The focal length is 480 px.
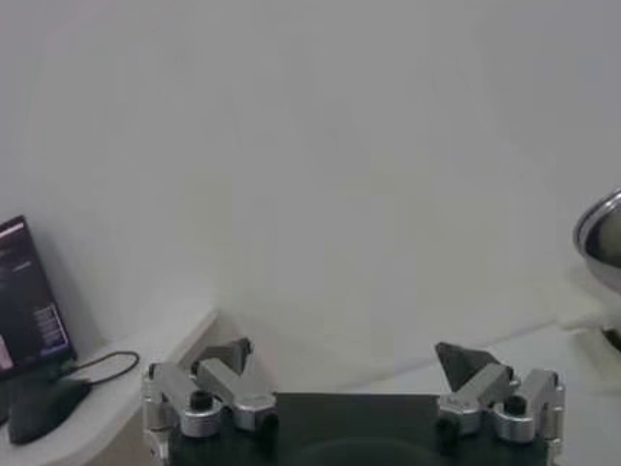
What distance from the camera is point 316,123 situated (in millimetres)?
702

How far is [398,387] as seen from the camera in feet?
2.316

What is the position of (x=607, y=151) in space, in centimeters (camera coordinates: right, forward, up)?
(39.3, 61.8, 10.8)

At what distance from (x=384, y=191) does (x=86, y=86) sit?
506 mm

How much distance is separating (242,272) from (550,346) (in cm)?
46.4

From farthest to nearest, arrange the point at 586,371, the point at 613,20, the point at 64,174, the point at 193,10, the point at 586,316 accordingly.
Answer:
the point at 64,174
the point at 193,10
the point at 613,20
the point at 586,371
the point at 586,316

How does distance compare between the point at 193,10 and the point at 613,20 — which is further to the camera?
the point at 193,10

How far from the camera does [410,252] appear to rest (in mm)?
704

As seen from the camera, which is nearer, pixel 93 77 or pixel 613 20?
pixel 613 20

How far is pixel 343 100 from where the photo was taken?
68.7 centimetres

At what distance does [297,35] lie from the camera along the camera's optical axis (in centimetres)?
68.7

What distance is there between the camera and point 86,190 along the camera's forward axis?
0.808 metres

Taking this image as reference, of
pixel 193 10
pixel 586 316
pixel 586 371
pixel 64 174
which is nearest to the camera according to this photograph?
pixel 586 316

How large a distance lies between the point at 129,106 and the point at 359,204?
0.397 meters

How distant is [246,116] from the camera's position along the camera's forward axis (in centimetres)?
72.5

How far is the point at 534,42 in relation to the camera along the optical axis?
0.615m

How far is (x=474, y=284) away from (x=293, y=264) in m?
0.274

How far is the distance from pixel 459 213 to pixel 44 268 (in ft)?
2.290

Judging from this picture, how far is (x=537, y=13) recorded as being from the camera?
0.608 meters

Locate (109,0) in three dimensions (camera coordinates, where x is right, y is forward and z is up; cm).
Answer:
(-30.9, 74.3, 35.7)

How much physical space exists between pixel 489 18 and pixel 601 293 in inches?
17.32

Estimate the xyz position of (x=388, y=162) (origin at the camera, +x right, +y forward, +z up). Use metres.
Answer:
(0.113, 0.688, 0.101)
